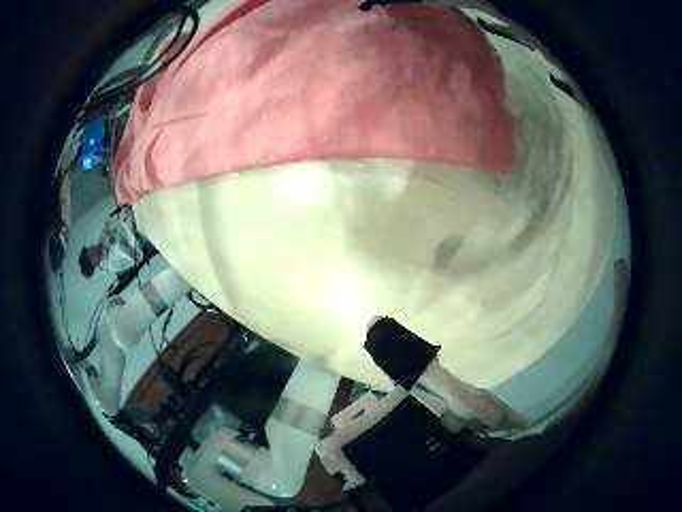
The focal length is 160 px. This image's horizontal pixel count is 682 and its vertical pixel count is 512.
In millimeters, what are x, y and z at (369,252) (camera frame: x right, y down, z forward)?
(25, 1, 115)

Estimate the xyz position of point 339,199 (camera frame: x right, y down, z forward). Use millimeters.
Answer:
(3, -34, 103)

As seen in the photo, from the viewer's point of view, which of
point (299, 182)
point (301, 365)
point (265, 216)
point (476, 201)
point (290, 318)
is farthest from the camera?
point (301, 365)

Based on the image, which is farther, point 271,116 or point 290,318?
point 290,318

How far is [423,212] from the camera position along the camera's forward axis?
9.0 cm

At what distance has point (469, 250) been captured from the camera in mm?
90

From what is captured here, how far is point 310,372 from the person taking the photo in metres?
0.251

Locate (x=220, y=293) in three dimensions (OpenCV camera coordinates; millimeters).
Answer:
(-201, 73, 238)

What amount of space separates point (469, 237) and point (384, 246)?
5.9cm

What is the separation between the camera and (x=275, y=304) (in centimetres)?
18.8

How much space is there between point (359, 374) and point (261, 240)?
255mm

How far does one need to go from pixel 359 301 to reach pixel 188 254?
0.300 metres

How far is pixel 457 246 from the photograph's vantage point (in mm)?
92

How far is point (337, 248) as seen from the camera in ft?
0.400

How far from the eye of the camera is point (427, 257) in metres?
0.103

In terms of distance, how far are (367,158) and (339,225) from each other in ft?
0.155

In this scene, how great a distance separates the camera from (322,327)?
181 mm

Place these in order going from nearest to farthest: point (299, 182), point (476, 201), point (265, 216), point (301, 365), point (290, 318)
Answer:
point (476, 201) → point (299, 182) → point (265, 216) → point (290, 318) → point (301, 365)

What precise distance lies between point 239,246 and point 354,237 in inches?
4.99

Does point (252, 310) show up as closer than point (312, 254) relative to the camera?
No

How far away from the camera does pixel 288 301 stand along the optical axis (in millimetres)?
177

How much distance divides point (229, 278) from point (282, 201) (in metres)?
0.158

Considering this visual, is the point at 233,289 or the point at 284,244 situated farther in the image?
the point at 233,289
